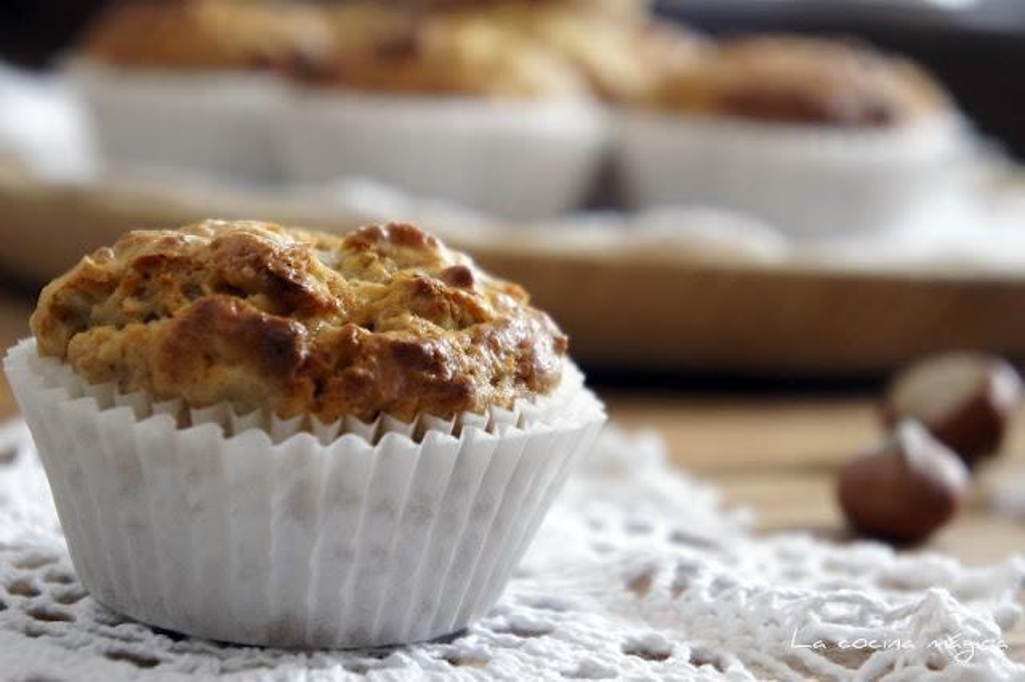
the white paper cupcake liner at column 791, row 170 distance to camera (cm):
46.3
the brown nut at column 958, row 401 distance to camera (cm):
36.5
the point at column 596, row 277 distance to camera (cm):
40.2
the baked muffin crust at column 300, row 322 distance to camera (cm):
27.2
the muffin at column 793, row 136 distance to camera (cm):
45.9
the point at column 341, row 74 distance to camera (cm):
46.3
